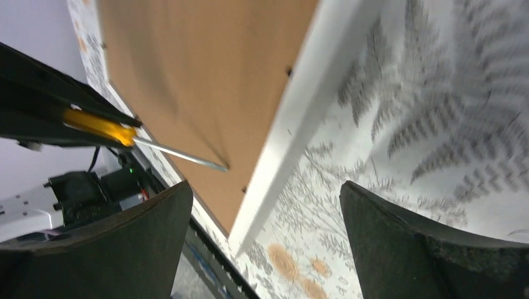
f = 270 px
The gripper must shift which way to line up with the metal shaft at (140,140), left or right? Tell me briefly.
I'd say left.
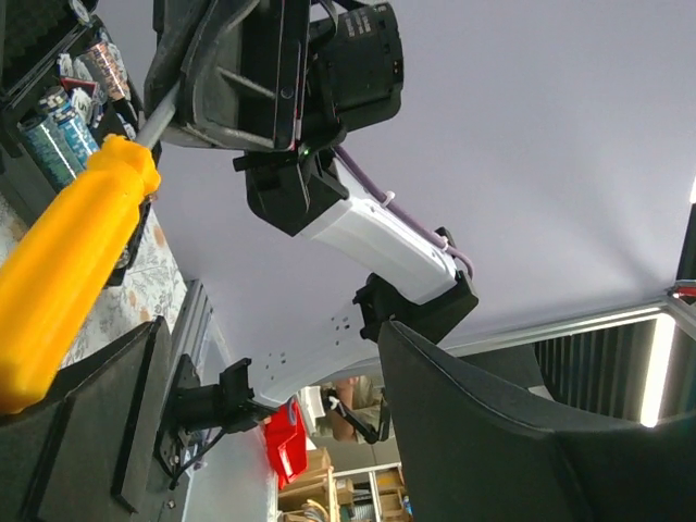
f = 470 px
The gripper must shift which way to line up with the black foam-lined case at (1,37), left or right? Tell me briefly.
I'd say left.
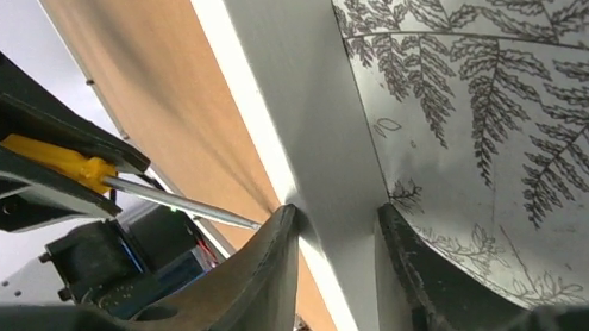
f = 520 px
The gripper must shift which way to line up with the yellow handle at (80,167), left or right? Tell me briefly.
I'd say left.
